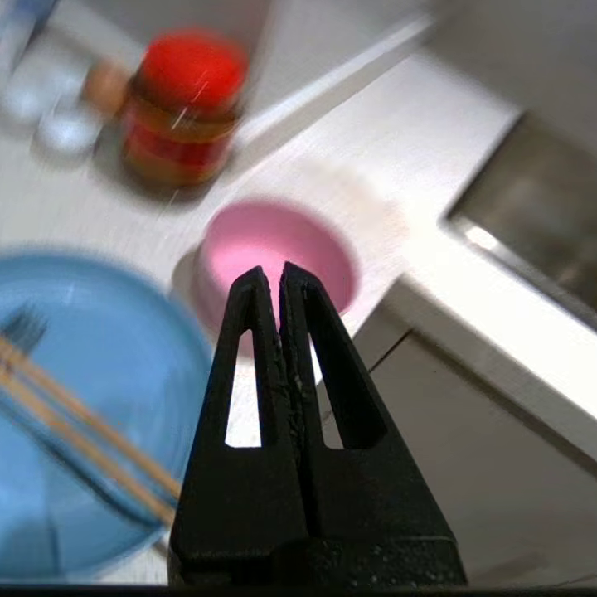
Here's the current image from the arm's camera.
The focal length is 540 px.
1. If you stood opposite the camera facing the lens, which side is the red-lidded jar on, left or right?
right
2. After mirroring the image top-to-bottom, is the red-lidded jar on the right or left side?
left
